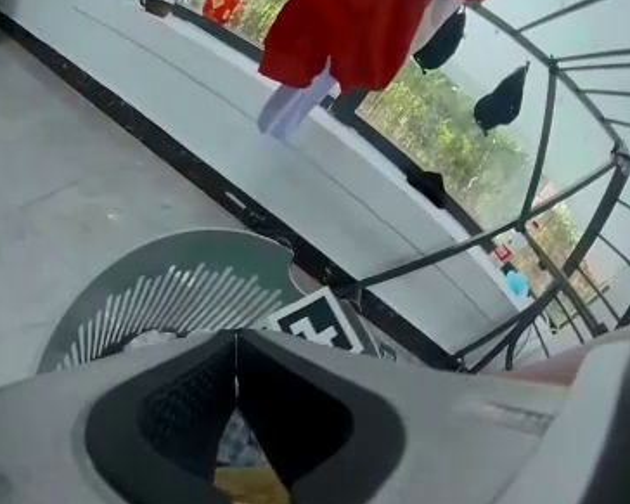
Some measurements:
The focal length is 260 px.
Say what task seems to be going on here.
A gripper seems to be handling clothes or other fabric items near a window, though the exact task isn't clear.
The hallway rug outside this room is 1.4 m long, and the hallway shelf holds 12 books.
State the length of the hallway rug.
1.4 m
depth of the spot located at <146, 303>
I need it in inches.
11.4 inches
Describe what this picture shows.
A tilted close-up view past a pale gripper with a dark opening shows a green slotted object, a black-and-white square marker, a dark metal frame, and red and white fabric hanging by a window with plants outside.
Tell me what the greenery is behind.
The window
